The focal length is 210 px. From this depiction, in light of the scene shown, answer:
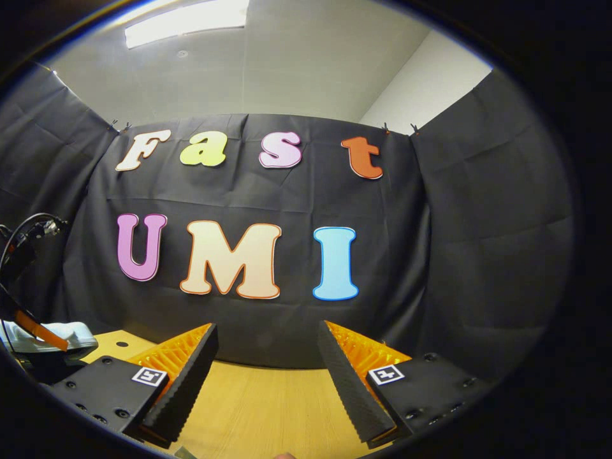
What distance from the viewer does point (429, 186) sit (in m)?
0.896

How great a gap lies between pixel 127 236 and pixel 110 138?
2.824ft

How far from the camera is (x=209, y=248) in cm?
68.8

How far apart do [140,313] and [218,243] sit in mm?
485

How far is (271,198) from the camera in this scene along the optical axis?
81.2cm

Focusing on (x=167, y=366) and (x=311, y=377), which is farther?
(x=311, y=377)

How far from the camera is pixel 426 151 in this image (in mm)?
917

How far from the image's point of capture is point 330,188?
2.845ft

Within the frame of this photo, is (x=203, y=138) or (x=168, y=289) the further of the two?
(x=203, y=138)

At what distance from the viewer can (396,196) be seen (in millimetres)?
897

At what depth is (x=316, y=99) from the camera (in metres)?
1.906

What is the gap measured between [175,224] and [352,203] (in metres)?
0.732

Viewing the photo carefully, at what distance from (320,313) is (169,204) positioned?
30.60 inches

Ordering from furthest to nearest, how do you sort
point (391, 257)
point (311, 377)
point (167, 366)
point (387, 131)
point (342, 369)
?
point (387, 131) → point (391, 257) → point (311, 377) → point (342, 369) → point (167, 366)

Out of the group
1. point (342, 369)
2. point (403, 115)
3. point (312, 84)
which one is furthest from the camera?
point (312, 84)

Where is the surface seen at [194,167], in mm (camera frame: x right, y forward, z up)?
(-488, 778, 321)

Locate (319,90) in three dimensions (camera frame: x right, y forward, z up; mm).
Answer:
(238, 1764, 1715)

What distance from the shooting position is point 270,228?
0.774 m

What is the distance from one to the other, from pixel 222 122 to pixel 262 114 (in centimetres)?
23.0

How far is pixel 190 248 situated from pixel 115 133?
44.47 inches

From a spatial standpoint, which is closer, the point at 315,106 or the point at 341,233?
the point at 341,233

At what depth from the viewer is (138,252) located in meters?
0.605

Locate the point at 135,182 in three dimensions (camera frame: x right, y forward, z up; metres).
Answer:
(-0.779, 0.685, 0.267)
